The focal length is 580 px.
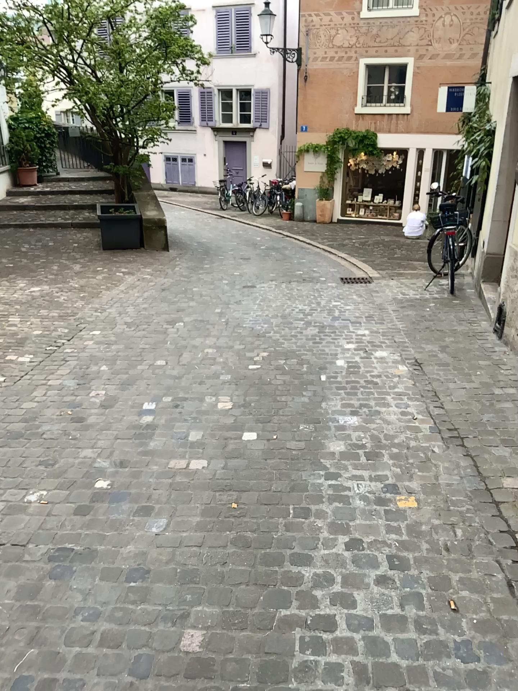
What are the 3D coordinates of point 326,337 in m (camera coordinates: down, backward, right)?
(0.00, -4.92, 0.59)

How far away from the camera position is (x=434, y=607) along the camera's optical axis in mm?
1990

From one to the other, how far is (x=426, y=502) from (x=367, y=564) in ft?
1.73

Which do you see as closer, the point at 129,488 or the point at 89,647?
the point at 89,647

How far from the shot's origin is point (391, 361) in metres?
4.33

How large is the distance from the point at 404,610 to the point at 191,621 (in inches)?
28.7

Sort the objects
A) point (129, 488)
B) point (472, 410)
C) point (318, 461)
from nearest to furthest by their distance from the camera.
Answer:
point (129, 488), point (318, 461), point (472, 410)

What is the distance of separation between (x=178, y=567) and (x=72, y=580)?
15.3 inches

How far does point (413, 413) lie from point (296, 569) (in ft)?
5.21

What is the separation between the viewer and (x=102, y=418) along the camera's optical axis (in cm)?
350

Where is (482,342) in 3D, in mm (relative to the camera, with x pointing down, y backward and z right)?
(40, -4668, 1821)

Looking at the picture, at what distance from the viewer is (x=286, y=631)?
1.90 m

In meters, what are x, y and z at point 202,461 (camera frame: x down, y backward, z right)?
(0.64, -2.98, -0.29)

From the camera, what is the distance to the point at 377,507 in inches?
101

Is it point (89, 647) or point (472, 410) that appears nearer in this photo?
point (89, 647)

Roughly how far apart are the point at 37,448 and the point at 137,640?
1.56 meters

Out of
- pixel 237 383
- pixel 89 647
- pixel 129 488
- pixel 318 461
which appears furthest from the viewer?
pixel 237 383

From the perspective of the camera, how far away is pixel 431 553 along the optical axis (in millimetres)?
2252

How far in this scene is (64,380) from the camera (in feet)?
13.5

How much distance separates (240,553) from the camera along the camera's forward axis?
228cm

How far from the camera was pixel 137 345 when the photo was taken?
480 centimetres

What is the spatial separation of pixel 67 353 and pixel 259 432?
210cm
